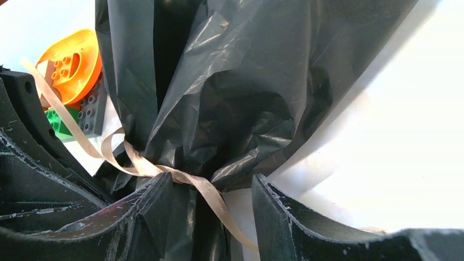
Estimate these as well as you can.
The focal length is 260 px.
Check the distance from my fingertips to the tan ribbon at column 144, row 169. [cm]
Close to 4.4 centimeters.

